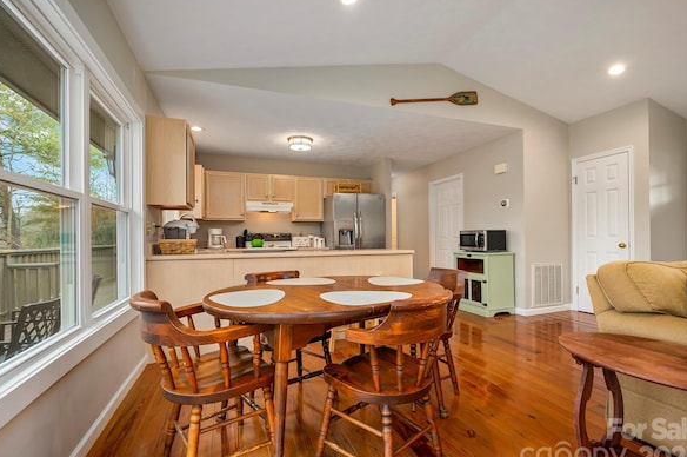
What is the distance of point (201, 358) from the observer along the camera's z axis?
1657 millimetres

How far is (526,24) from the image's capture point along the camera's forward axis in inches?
123

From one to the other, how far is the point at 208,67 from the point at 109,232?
167 centimetres

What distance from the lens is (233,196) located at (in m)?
5.31

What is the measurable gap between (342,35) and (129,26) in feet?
5.24

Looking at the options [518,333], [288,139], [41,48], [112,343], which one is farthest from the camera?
[288,139]

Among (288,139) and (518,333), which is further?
(288,139)

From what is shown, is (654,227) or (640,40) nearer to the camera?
(640,40)

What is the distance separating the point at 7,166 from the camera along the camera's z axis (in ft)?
4.07

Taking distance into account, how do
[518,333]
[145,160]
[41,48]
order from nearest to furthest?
[41,48]
[145,160]
[518,333]

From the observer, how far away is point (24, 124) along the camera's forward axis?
4.58ft

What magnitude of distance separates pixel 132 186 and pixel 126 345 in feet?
4.03

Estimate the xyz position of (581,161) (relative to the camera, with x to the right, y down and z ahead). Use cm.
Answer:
(329, -91, 443)

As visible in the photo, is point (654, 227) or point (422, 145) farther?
point (422, 145)

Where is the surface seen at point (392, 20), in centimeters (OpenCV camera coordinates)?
(42, -176, 280)

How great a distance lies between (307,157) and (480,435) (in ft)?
15.8

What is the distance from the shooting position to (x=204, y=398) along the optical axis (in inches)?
50.1

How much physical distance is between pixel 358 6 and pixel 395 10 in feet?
1.18

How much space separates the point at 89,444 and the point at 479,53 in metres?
4.54

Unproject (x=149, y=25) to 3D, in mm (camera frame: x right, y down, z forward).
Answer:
(-1340, -1409, 2338)

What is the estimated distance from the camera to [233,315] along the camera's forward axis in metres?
1.32

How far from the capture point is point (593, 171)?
427 cm

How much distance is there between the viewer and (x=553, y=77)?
379 centimetres
